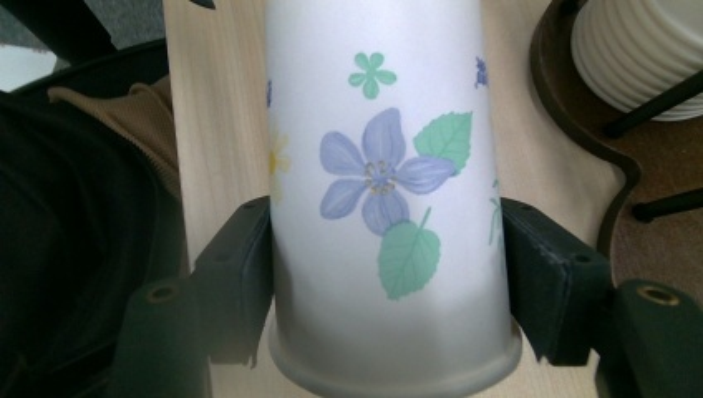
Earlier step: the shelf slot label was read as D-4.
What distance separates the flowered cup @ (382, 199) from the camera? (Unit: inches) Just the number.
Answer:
2.3
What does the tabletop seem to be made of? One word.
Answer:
wood
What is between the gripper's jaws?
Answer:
a white flowered cup
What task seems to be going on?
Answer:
grasping a cup
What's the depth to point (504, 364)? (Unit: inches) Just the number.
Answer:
2.5
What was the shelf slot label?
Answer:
D-4
